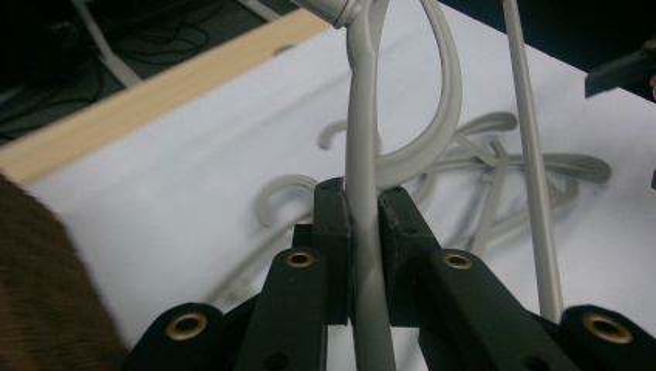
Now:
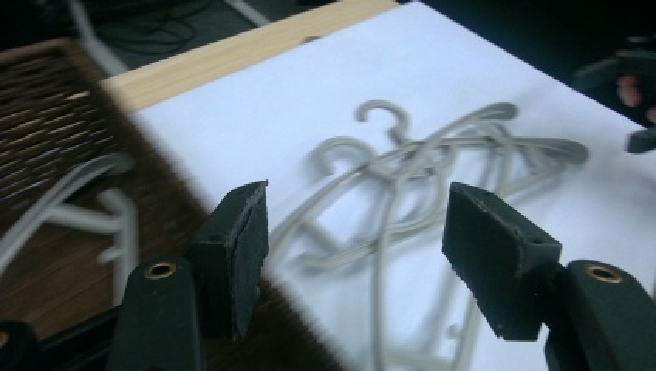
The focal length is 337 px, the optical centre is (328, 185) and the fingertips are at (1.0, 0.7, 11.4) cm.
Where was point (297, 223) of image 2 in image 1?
[228, 289]
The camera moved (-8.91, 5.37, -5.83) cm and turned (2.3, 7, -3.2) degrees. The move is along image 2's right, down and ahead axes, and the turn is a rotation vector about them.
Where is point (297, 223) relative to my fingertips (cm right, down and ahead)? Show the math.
Match in image 1: (228, 289)
Lens distortion: small
Corrected for the turn = (228, 289) rotated by (-2.3, -7, 3.2) degrees = (173, 302)
Shift in x = 173 - 297 = -124 px
Pixels from centre = 173 - 328 = -155 px
Depth = (focal length * move right - pixels from centre * move ahead) / shift = (337 * (-8.91) - (-155) * (-5.83)) / (-124) = (-3002.67 - 903.65) / (-124) = -3906.32 / (-124) = 31.5 cm
Right of the camera = (x - centre x) * depth / focal length = (297 - 328) * 31.5 / 337 = -2.9 cm
Down from the camera = (y - centre y) * depth / focal length = (223 - 185) * 31.5 / 337 = 3.6 cm
Offset = (right, down, depth) - fingertips = (-2.9, 3.6, 31.5) - (1.0, 0.7, 11.4) = (-3.9, 2.9, 20.1) cm
Would the fingertips close on that exact spot? no
